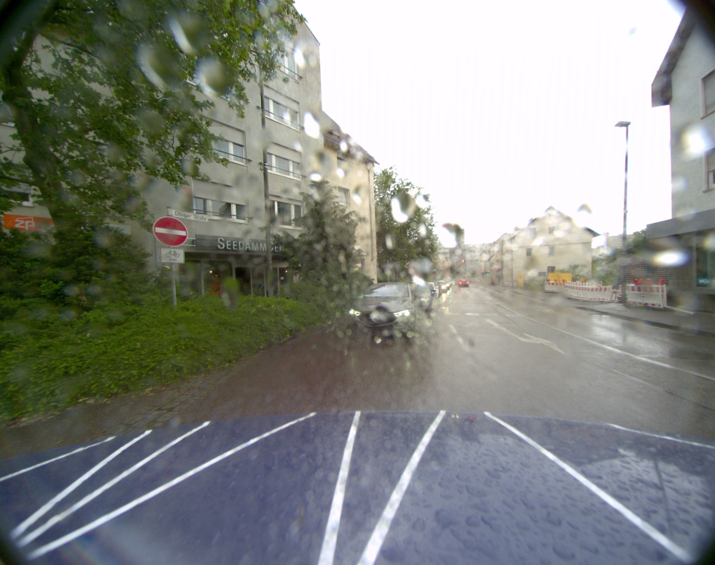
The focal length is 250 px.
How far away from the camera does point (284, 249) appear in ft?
33.3

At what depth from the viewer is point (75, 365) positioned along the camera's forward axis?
3.53 meters

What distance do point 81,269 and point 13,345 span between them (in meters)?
1.60

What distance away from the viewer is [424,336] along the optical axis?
7.62 meters

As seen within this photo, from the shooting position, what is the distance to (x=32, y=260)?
4.23 meters

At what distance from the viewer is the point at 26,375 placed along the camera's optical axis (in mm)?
3347

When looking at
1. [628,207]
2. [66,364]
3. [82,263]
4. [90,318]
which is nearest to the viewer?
[66,364]

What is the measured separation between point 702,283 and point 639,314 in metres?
2.02

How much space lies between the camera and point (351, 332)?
704cm

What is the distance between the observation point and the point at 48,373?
11.0ft

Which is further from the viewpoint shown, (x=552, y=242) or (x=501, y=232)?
(x=501, y=232)

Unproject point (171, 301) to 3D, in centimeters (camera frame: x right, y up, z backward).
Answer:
(-437, -38, -586)

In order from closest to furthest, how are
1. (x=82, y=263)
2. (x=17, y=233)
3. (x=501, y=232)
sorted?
1. (x=82, y=263)
2. (x=17, y=233)
3. (x=501, y=232)

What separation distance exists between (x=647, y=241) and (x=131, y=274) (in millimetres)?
18835

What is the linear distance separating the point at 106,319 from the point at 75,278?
1.12 metres

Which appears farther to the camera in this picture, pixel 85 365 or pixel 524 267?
pixel 524 267

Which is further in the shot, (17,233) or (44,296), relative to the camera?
(17,233)

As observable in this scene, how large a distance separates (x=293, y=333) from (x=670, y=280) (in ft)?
52.1

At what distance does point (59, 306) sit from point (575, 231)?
47.9 m

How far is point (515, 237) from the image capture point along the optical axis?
37807 mm

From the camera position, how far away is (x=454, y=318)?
1095 centimetres

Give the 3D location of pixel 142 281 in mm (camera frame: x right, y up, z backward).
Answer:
(-4674, 83, -5430)

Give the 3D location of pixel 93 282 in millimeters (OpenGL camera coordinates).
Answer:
(-4989, 61, -4712)
